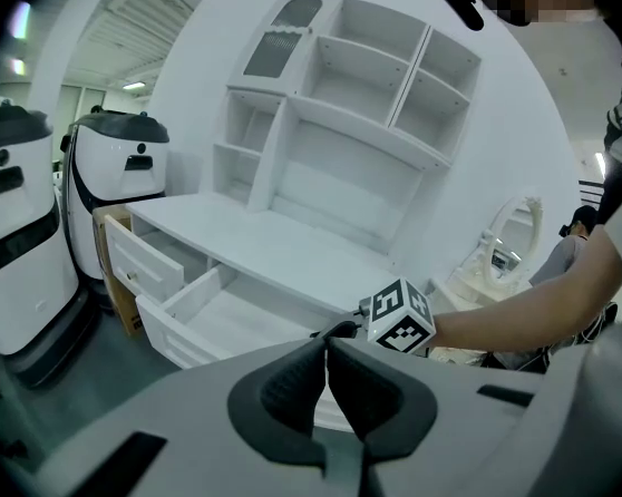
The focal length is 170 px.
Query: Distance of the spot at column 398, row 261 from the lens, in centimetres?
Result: Approx. 74.2 centimetres.
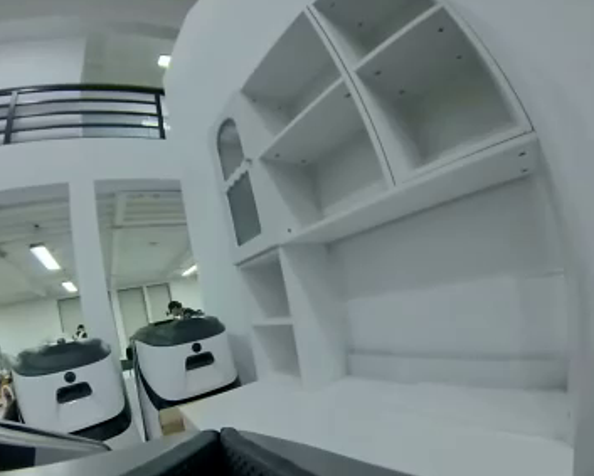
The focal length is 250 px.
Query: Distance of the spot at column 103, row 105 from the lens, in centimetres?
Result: Approx. 225.7 centimetres.
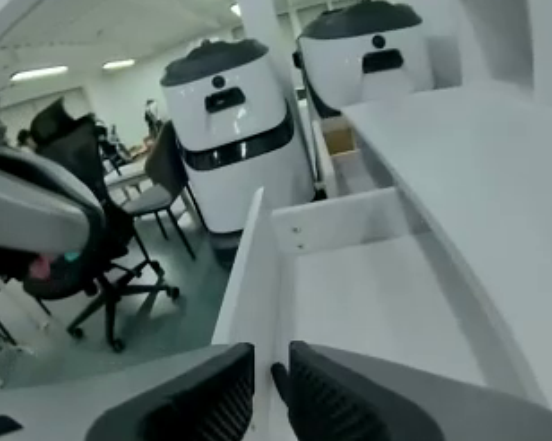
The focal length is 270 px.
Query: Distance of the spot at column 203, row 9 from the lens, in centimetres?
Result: Approx. 366.6 centimetres.
